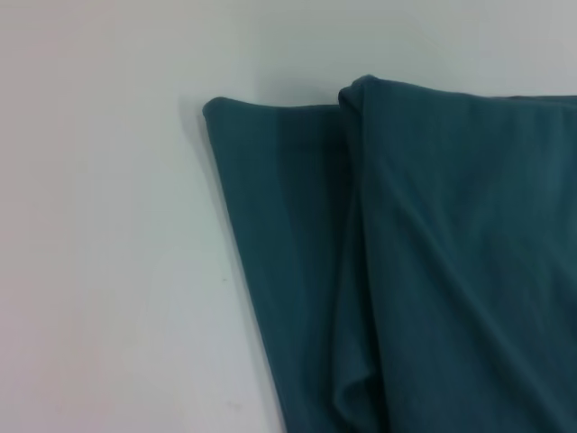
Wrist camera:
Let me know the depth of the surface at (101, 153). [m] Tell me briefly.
The distance from the camera to the surface at (101, 153) is 0.229 m.
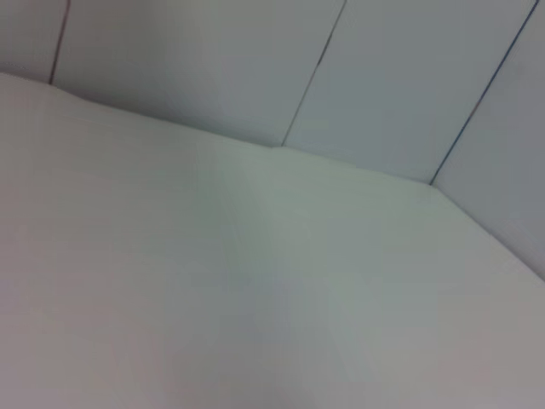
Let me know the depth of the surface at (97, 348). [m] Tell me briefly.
The distance from the camera to the surface at (97, 348) is 0.374 m.
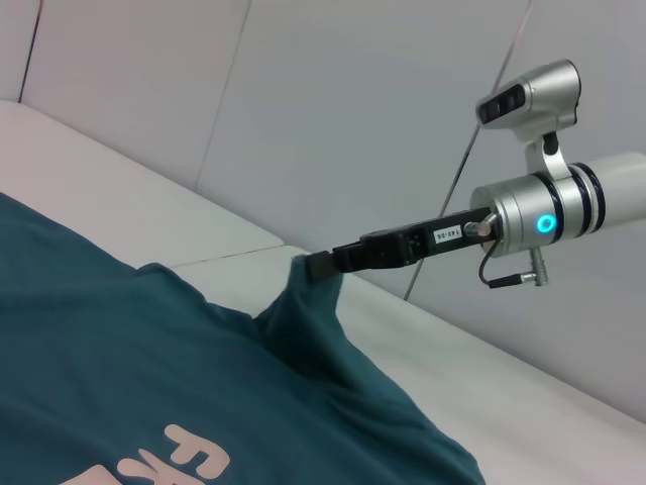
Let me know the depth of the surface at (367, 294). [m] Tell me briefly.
The distance from the camera to the surface at (367, 294) is 0.805 m.
